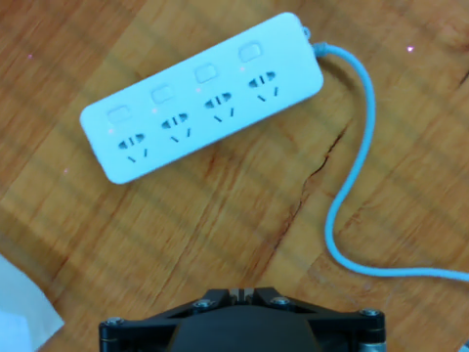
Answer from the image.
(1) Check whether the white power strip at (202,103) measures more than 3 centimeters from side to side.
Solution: Yes
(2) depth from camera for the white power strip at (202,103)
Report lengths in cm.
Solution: 38.6 centimeters
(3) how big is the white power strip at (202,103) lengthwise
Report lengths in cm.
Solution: 21.4 centimeters
